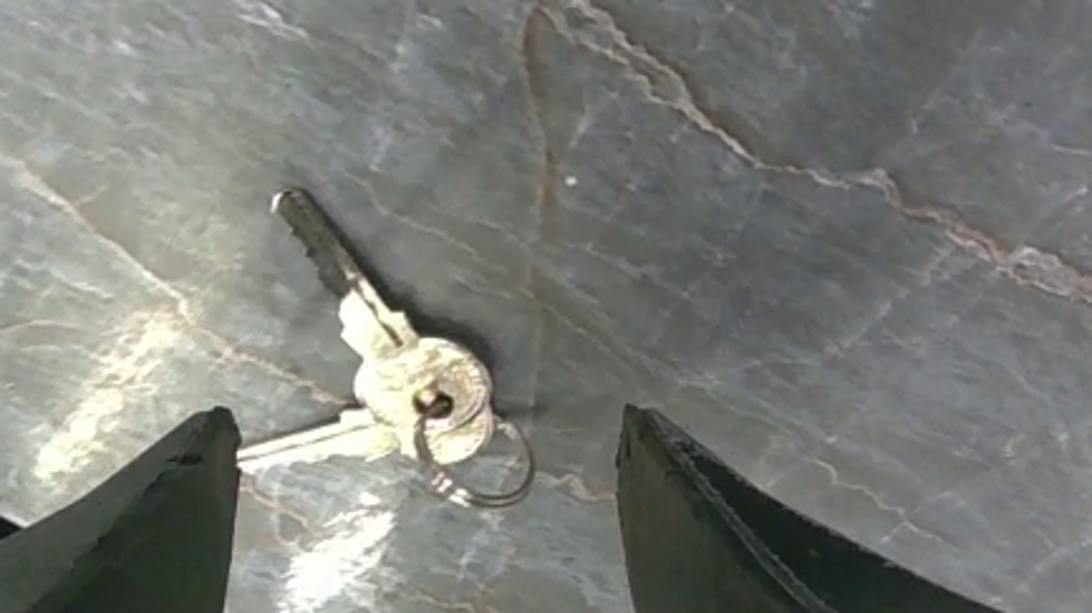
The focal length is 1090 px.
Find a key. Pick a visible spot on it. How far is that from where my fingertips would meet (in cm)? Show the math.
Where the fingertips would meet: pixel (427, 429), depth ≈ 14.9 cm
Key: pixel (377, 331), depth ≈ 15.4 cm
Forward = object depth - fingertip depth = 15.4 - 14.9 = 0.5 cm
Right of the fingertips ≈ -0.7 cm
Down from the fingertips ≈ -1.3 cm
Total distance = √(forward² + right² + down²) = √(0.5² + (-0.7)² + (-1.3)²) = 1.6 cm
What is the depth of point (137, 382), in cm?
17.0
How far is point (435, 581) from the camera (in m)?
0.194
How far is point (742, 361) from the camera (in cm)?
15.4
